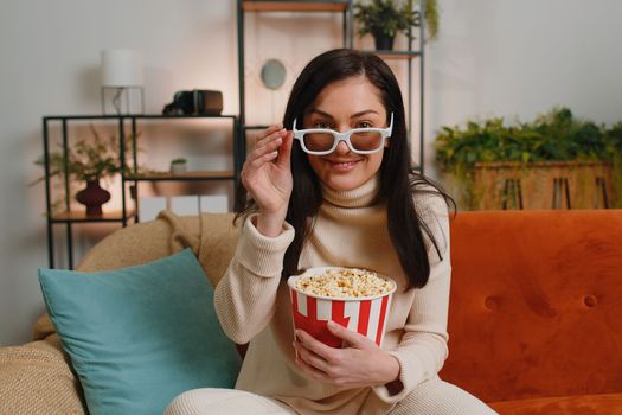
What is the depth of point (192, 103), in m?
3.584
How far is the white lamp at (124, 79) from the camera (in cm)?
352.5
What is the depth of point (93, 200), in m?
3.564
